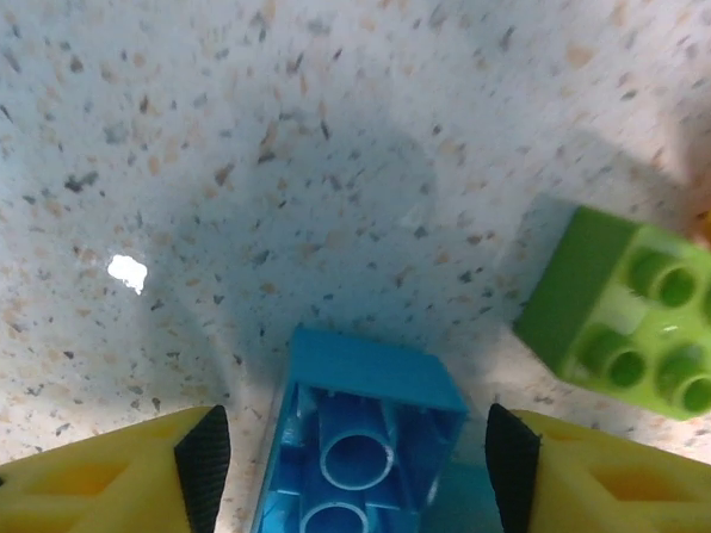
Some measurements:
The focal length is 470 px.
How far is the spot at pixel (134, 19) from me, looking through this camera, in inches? 3.1in.
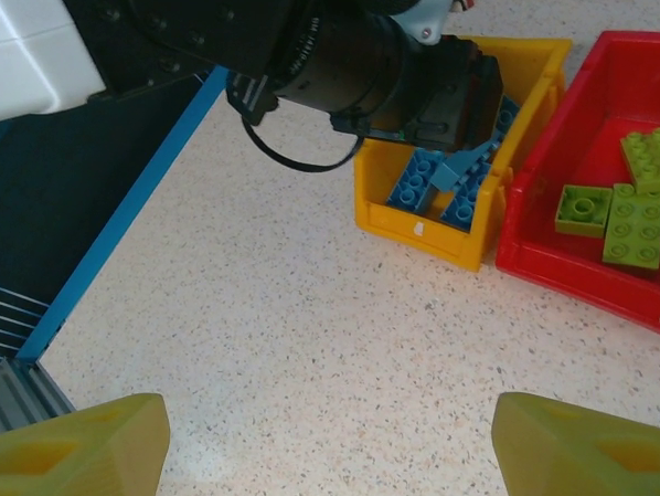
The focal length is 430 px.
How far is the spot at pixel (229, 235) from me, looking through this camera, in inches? 20.1in.
